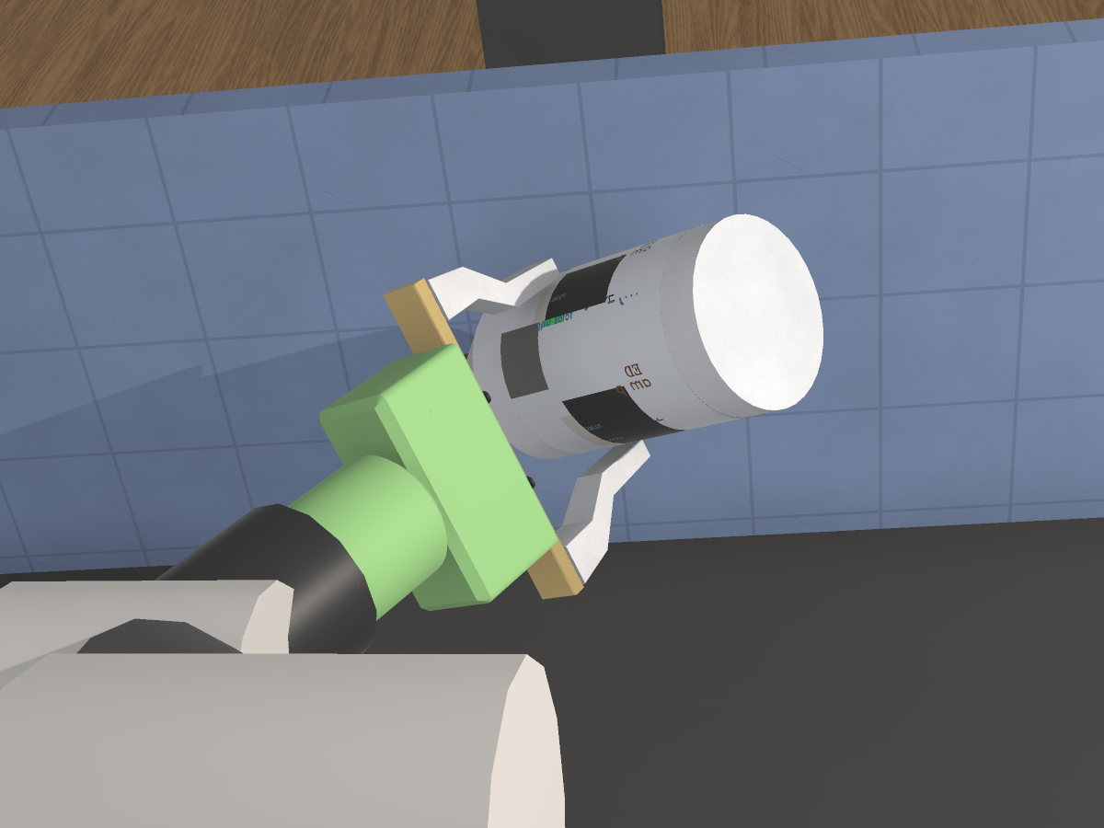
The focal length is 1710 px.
Input: Find the distance between the bottle at (654,341) and the camera. Give it in inches. A rough figure will do. Number only.
Output: 23
Input: Check which of the surface at (87,742) and the surface at (128,36) is farther from the camera.
Output: surface at (128,36)
Input: Taking depth into account, what's the distance between the surface at (583,459) and the bottle at (654,341)? Give it in inches. A rough figure will do. Number only.
Output: 7
Input: Could you tell me how far apart the surface at (79,737) and the surface at (304,109) really are? Give it in inches. A rough figure will do. Number only.
Output: 17
Input: Which of the surface at (304,109) and the surface at (374,590) is at the greater distance from the camera?
Output: surface at (304,109)
Input: Which of these is closer to the viewer: the surface at (79,737) or the surface at (583,459)?
Output: surface at (79,737)
Input: How far away from the viewer does the surface at (825,493) sit? Give it in inches. A rough figure will do. Number only.
Output: 30
